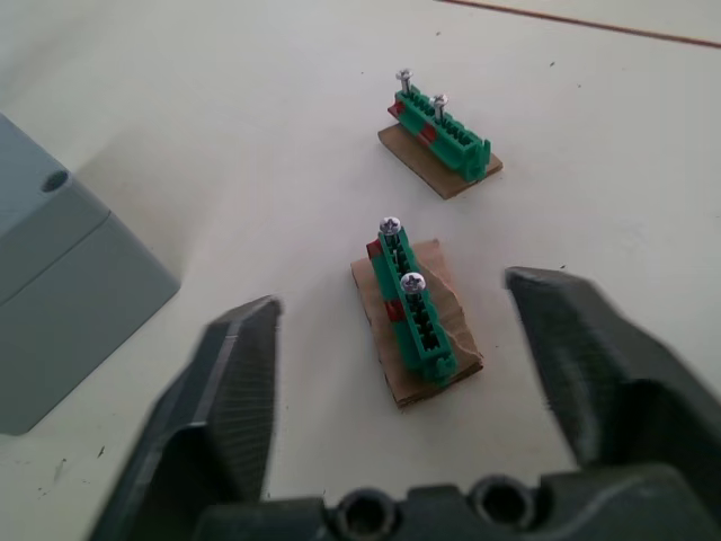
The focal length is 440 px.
(1) Which of the point at (203, 231) and the small green terminal block at (410, 317) is at the greater distance from the camera? Answer in a sentence.
Solution: Between the point at (203, 231) and the small green terminal block at (410, 317), the more distant from the lens is the point at (203, 231).
(2) What is the distance between the small green terminal block at (410, 317) and the point at (264, 390), measured point to point? Give it in mm. Answer in a sentence.
Solution: A straight line from the small green terminal block at (410, 317) to the point at (264, 390) would be 49 mm long.
(3) Between the point at (273, 307) and the point at (203, 231), what's the distance? Give it in mm. Answer in a sentence.
Solution: The distance from the point at (273, 307) to the point at (203, 231) is 73 mm.
(4) From the camera, how far is the point at (640, 333)? Give it in mm. Answer in a sentence.
Solution: In camera coordinates, the point at (640, 333) has a depth of 70 mm.
(5) i need the depth for the point at (264, 390)
Give it in mm. Answer in a sentence.
Solution: The image puts the point at (264, 390) at a depth of 86 mm.
(6) Give me the range from the camera to the point at (43, 405). Give it in mm. Answer in a sentence.
Solution: The point at (43, 405) lies at roughly 140 mm from the camera.
(7) Which would the camera see as farther away: the point at (273, 307) or the point at (406, 211)? Answer in a sentence.
Solution: Between the point at (406, 211) and the point at (273, 307), the one that lies farther from the camera is the point at (406, 211).
